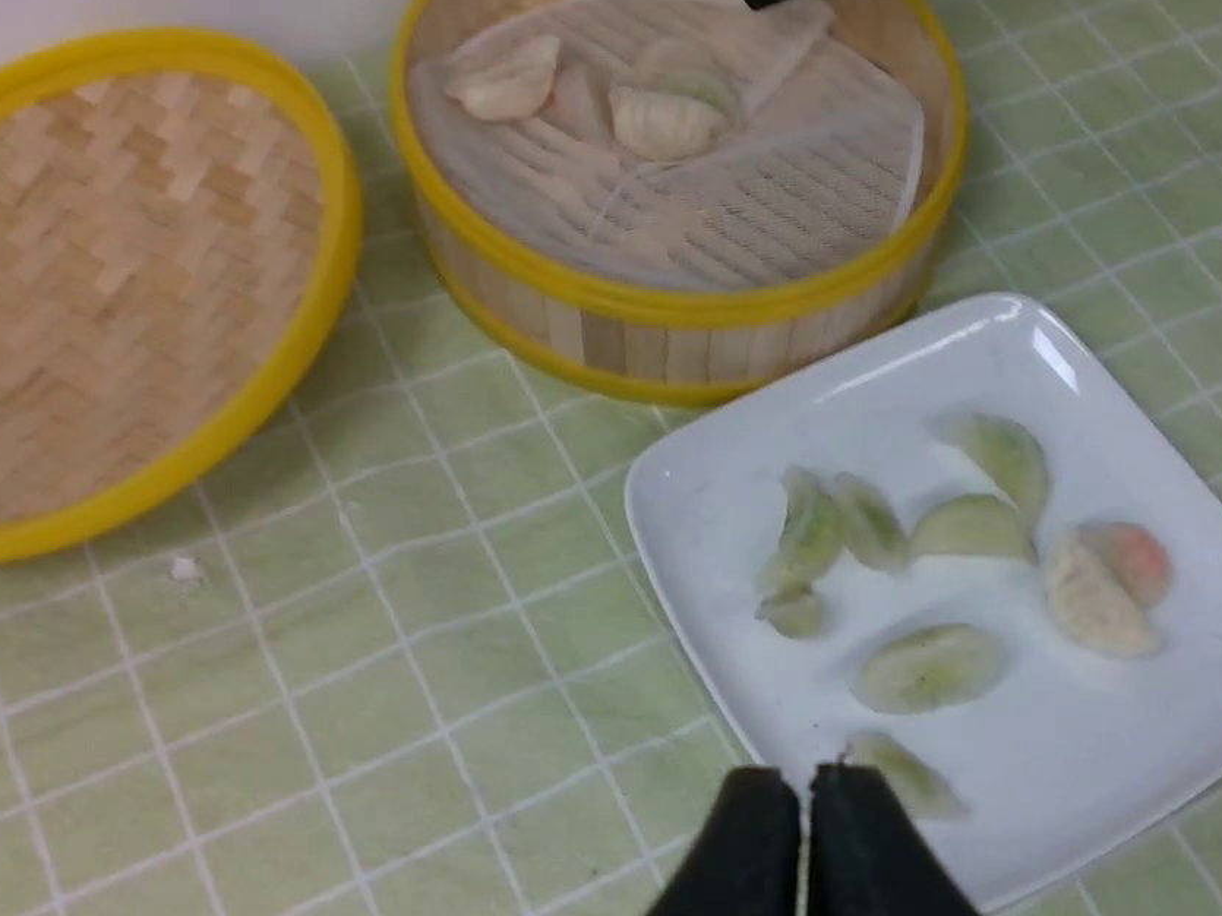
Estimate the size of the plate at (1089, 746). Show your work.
True size ≈ 23.9 cm
Edges: (807, 369), (1138, 832)
Size in pixels = √((1138 − 807)² + (832 − 369)²) = 569 px
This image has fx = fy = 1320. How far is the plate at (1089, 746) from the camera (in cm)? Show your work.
Depth = focal length × true size / size in pixels = 1320 × 23.9 / 569 = 55.4 cm
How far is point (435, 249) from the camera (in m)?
0.590
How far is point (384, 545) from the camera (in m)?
0.546
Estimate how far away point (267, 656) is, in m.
0.519
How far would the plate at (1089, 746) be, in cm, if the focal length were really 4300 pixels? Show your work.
Depth = focal length × true size / size in pixels = 4300 × 23.9 / 569 = 180.6 cm
